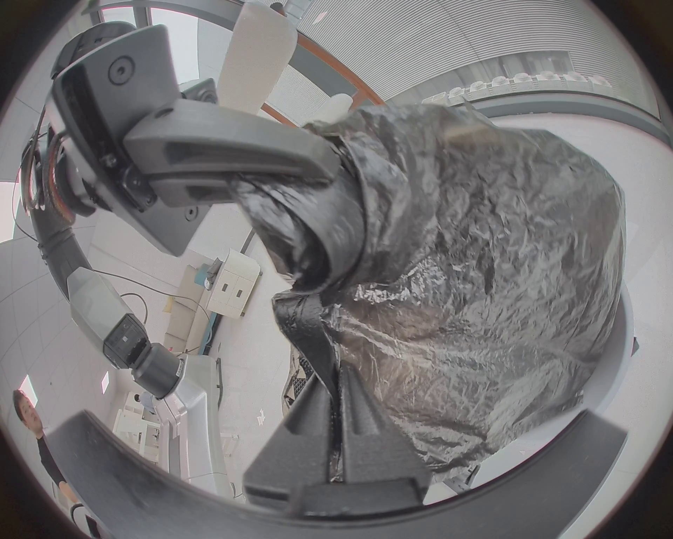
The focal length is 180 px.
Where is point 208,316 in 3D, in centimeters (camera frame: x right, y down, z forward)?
(-221.8, 80.3, 270.7)

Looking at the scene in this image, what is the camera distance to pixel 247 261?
1.685 m

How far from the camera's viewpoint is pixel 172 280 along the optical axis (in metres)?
2.450

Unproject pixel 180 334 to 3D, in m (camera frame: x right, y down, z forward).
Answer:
(-2.959, 1.213, 2.673)

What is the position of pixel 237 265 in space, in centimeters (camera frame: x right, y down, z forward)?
(-93.7, -4.5, 158.9)

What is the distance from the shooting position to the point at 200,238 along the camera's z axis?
2.372 metres

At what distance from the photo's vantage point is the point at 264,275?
1.666 metres

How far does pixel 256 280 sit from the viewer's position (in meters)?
1.814

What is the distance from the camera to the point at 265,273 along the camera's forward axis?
1.675 m

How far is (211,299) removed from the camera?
151.9cm

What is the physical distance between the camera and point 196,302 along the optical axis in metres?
2.735

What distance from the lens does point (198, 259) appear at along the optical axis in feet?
8.344
